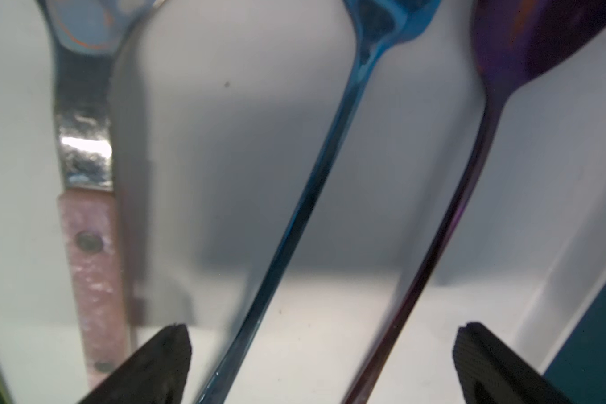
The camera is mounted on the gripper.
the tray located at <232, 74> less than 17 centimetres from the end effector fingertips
yes
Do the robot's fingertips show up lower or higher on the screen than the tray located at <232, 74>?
lower
